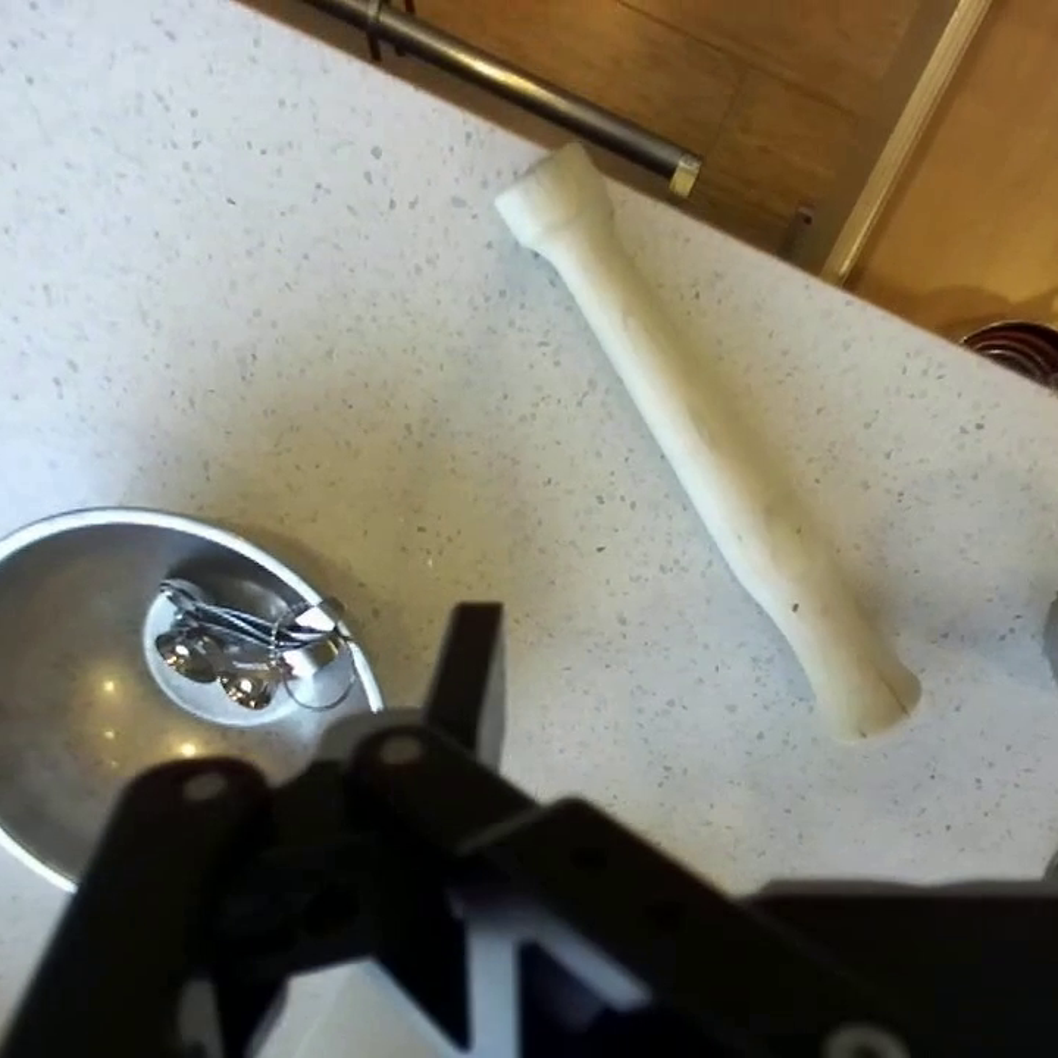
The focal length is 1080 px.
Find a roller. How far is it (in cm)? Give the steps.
Position in the image: (713, 456)
Endpoints: (533, 166), (892, 726)
Span in pixels = sqrt((892 - 533)**2 + (726 - 166)**2) = 665 px
Real span ~ 27.8 cm
Depth = focal length * real span / span in pixels = 1080 * 27.8 / 665 = 45.1 cm
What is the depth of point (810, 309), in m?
0.444
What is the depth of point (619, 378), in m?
0.461
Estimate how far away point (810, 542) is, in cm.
44.8
